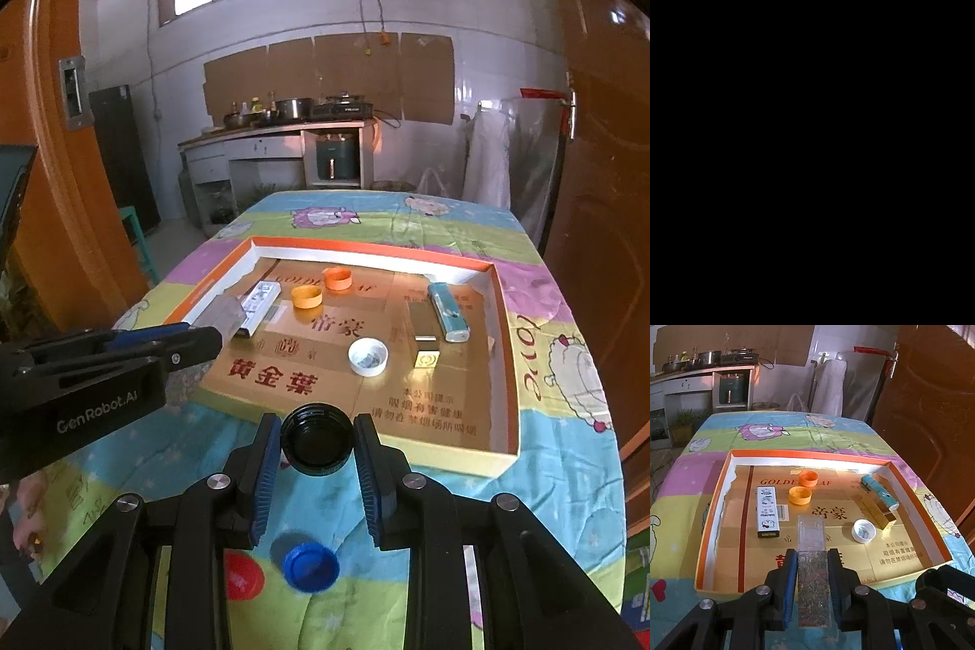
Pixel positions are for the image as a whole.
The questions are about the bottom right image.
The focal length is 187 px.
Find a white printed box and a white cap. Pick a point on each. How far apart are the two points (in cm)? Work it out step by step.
White printed box: at (768, 512), depth ≈ 21.7 cm
White cap: at (864, 531), depth ≈ 23.3 cm
Difference across the image ≈ 12.1 cm
Depth difference = 23.3 − 21.7 = 1.6 cm
Straight-line distance = √(difference across the image² + depth difference²) = √(12.1² + 1.6²) = 12.2 cm
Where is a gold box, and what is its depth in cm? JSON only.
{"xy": [876, 510], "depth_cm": 25.6}
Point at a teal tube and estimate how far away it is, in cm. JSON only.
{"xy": [879, 491], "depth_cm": 29.2}
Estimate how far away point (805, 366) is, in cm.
158.9
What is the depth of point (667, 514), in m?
0.199
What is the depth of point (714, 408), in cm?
133.6
